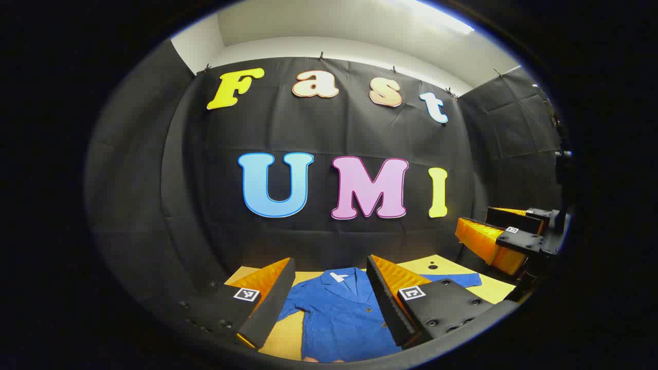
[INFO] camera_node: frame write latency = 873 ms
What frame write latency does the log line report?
The log line reports a frame write latency of 873 ms.

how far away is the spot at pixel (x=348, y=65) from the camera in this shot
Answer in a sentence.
Along the camera's viewing axis, the spot at pixel (x=348, y=65) is 76.6cm out.

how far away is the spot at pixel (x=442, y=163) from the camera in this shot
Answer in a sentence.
Measured from the camera, the spot at pixel (x=442, y=163) is 78.5cm away.

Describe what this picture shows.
A fisheye view shows gripper fingers over a garment laid on a light table, with another gripper at the right and colourful letters spelling "Fast UMI" on a black cloth backdrop.

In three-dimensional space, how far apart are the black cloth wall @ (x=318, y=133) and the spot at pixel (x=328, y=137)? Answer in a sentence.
The segment joining the black cloth wall @ (x=318, y=133) and the spot at pixel (x=328, y=137) has a length of 4.8cm.

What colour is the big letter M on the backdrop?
The letter M is pink-purple.

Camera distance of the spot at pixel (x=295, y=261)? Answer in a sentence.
Along the camera's viewing axis, the spot at pixel (x=295, y=261) is 71.7cm out.

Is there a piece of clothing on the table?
Yes, there is.

